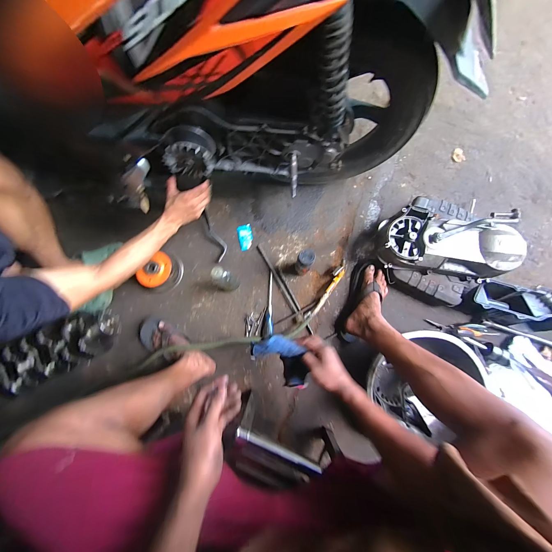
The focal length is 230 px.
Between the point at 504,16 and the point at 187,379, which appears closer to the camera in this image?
the point at 187,379

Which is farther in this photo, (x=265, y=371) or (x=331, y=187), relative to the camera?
(x=331, y=187)

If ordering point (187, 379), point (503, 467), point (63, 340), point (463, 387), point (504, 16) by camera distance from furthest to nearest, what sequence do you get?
1. point (504, 16)
2. point (63, 340)
3. point (187, 379)
4. point (463, 387)
5. point (503, 467)

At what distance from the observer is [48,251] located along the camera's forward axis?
677 mm

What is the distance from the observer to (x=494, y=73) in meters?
1.042

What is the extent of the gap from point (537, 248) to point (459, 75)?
33.68 inches

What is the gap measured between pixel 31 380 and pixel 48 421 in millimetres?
596

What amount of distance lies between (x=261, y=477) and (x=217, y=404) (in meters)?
0.263

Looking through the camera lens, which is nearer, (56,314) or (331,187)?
(56,314)

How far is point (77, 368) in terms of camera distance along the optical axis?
79.6 cm

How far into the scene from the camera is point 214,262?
2.736 ft

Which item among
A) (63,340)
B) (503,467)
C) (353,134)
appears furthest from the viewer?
(353,134)

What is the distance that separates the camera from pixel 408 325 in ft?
2.616

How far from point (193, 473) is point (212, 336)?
514mm

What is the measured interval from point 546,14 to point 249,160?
1.566 meters

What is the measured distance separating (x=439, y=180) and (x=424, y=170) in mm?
73

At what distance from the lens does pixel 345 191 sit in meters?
0.891

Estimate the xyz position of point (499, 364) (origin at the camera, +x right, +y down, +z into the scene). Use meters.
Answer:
(0.735, 0.292, 0.771)

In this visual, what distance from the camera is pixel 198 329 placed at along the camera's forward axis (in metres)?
0.814

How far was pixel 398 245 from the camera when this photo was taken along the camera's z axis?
71.8cm

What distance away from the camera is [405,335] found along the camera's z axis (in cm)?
78.5

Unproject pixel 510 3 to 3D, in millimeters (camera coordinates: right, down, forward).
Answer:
(1041, -1209, 1042)

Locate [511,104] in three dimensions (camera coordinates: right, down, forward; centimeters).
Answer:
(101.6, -74.0, 101.1)
